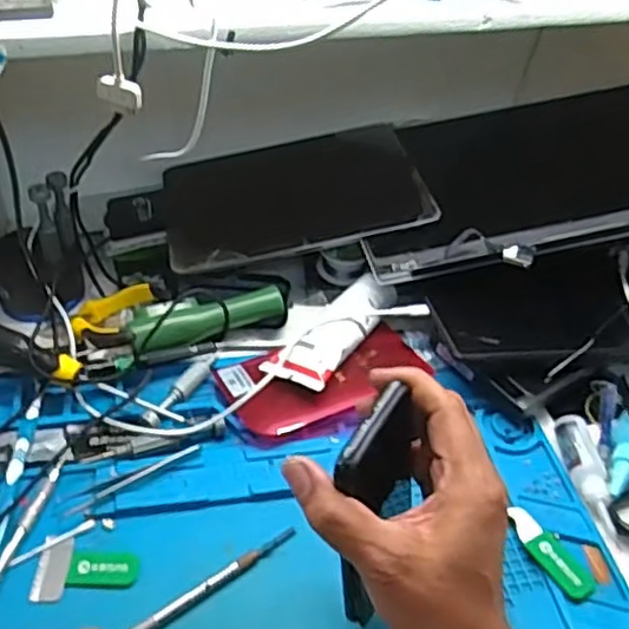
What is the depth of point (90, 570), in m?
0.46
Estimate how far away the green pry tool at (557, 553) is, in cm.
47.3
